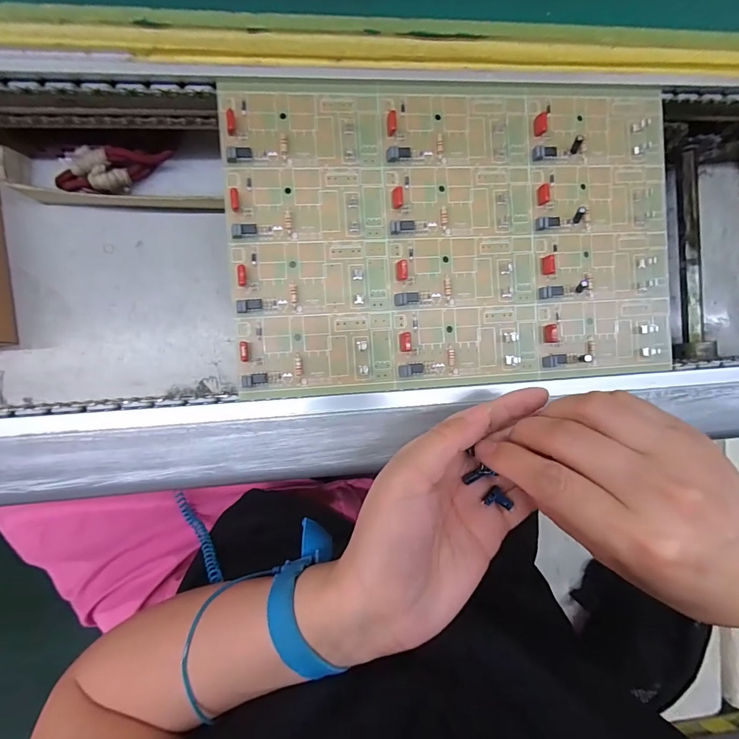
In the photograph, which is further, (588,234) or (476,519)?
(588,234)

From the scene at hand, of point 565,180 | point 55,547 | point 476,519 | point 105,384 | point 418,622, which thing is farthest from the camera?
point 55,547

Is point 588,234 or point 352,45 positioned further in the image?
point 588,234

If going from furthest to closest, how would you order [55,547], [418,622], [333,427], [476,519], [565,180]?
1. [55,547]
2. [565,180]
3. [333,427]
4. [476,519]
5. [418,622]

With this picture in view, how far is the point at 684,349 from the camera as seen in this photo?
0.351 metres

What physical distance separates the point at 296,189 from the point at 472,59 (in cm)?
13.4

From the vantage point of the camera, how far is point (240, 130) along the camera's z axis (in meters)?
0.235

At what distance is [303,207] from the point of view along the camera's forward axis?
0.241 m

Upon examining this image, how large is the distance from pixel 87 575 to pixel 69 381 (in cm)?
20.1

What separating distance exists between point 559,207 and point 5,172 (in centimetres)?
38.8

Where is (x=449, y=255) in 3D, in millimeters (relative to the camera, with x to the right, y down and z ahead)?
(51, -73, 253)

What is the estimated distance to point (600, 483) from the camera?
0.162 meters

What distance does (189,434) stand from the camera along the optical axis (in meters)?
0.225

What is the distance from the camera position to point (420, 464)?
178 mm

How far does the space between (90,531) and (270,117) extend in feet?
1.335

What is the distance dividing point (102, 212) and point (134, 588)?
34.2 cm

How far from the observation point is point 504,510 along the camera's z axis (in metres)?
0.213

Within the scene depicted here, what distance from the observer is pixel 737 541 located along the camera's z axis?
0.514 feet

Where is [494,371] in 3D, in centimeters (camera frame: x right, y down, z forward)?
(8.2, 0.1, 25.9)

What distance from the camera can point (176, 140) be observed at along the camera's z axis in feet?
0.984

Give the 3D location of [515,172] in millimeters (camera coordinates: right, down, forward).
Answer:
(94, -128, 256)

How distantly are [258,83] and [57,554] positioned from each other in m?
0.453

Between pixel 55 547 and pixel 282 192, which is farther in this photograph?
pixel 55 547
